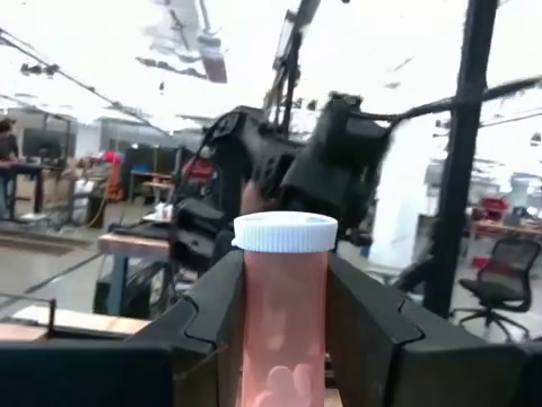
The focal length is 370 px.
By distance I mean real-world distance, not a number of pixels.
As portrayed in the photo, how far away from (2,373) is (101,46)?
5.473 metres

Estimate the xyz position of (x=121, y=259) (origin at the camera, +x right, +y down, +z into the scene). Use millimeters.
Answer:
(-669, 250, 1599)

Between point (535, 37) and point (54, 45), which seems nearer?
point (535, 37)

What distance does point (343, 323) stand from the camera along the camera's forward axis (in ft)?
0.268

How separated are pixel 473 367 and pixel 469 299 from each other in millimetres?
3866

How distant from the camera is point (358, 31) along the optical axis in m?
3.793

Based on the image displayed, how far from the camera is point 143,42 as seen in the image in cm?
450.0

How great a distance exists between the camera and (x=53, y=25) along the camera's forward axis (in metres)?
4.250

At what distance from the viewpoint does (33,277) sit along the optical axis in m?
3.058

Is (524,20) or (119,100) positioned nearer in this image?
(524,20)

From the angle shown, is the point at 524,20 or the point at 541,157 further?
the point at 541,157

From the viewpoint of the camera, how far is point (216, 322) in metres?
0.064

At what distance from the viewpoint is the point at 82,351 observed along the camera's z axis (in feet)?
0.110

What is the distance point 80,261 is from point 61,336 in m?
3.467

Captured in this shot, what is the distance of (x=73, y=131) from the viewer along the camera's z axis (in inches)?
193.00

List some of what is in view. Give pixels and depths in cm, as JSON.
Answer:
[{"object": "pink-red medicine bottle", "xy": [285, 329], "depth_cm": 9.1}, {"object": "white cap", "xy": [285, 231], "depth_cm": 9.1}]

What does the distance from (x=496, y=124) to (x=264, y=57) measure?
296.5 cm

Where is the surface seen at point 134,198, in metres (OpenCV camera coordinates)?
(-1.915, -0.071, 5.053)
